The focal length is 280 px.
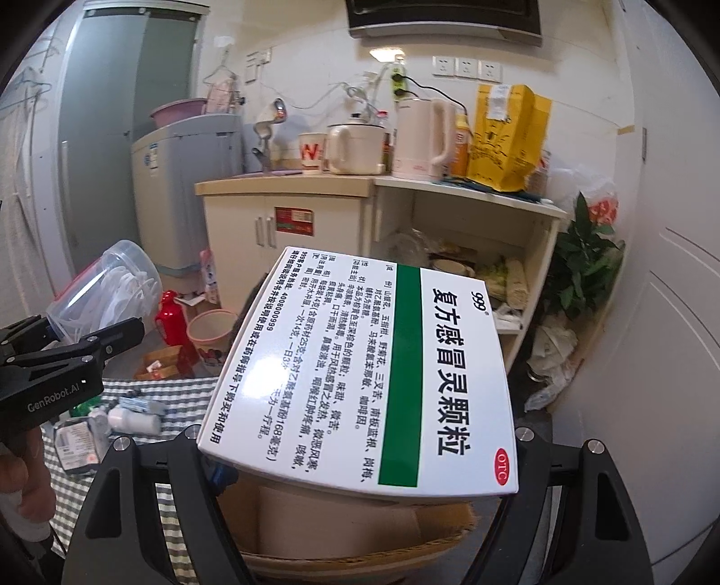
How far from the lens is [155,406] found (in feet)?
1.08

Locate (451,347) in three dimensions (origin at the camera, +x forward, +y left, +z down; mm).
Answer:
(76, -26, 13)

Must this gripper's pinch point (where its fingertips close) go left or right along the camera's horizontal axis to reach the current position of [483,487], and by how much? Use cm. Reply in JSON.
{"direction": "right", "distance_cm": 2.7}

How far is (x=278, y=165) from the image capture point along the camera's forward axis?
1169 mm

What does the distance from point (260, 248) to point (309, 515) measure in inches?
31.96

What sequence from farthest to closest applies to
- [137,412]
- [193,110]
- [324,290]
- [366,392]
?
[193,110], [137,412], [324,290], [366,392]

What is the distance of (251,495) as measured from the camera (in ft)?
0.90

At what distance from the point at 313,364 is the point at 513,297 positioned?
78.7cm

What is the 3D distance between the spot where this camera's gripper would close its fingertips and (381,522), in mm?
287

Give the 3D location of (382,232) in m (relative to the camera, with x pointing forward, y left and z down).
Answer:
(0.756, -0.063, -0.193)

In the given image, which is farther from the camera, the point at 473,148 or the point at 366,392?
the point at 473,148

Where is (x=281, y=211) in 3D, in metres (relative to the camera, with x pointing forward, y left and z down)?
(0.790, 0.236, -0.276)

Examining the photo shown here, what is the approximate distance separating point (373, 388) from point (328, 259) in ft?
0.16

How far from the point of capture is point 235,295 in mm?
1069

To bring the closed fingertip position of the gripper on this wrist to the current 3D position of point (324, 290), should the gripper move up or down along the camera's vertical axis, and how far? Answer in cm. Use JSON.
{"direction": "up", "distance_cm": 4.0}

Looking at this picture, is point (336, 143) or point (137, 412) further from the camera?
point (336, 143)

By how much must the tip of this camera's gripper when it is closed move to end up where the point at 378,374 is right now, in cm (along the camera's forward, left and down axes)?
(-6.2, -0.4, -1.9)

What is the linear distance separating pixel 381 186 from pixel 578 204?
1.765 ft

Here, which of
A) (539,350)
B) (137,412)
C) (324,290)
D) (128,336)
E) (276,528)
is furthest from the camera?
(539,350)

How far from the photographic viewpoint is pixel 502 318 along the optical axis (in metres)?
0.73

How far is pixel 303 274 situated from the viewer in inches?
3.47

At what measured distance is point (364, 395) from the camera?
0.06 meters

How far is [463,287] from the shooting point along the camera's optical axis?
0.304ft

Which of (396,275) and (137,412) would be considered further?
(137,412)

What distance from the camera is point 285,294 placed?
0.267 ft

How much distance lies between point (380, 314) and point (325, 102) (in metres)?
1.22

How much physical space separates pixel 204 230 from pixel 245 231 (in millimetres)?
329
